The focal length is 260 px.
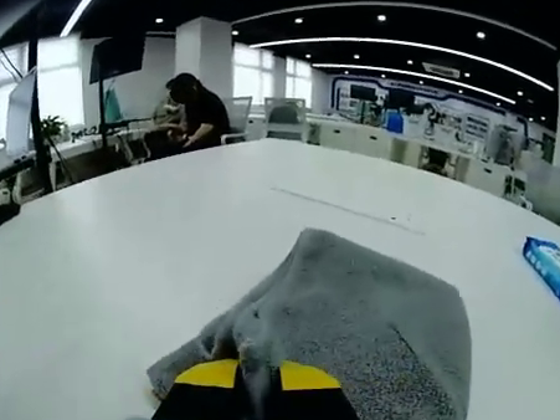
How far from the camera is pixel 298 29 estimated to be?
166.09 inches

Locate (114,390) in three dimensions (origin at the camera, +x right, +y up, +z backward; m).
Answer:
(-0.106, -0.116, -0.115)

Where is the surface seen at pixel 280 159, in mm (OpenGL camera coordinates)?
(2, 151, -781)

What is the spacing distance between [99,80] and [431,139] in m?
3.29

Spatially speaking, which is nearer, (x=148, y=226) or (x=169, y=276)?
(x=169, y=276)

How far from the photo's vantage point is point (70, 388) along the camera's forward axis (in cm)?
10.4

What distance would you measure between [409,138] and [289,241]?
9.114 ft

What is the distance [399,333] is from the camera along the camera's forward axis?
12.8 centimetres

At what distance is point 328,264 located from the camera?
0.604 ft

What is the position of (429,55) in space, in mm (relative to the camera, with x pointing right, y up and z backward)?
(3210, 3340, -4200)

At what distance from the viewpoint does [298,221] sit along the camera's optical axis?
0.38m

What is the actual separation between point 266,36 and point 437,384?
5.97 m

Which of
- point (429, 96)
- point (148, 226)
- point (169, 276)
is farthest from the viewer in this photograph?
point (429, 96)

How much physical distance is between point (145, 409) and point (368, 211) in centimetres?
41.5

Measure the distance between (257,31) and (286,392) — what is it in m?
5.70

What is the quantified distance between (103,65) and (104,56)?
0.232ft

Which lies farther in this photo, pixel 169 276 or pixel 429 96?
pixel 429 96

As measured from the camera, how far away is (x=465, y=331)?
5.31 inches

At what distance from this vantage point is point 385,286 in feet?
0.53

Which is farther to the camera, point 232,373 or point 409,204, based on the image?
point 409,204

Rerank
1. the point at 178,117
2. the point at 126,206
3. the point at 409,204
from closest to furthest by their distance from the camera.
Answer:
1. the point at 126,206
2. the point at 409,204
3. the point at 178,117

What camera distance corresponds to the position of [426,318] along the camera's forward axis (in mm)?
139

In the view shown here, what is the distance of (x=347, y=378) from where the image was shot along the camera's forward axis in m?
0.11
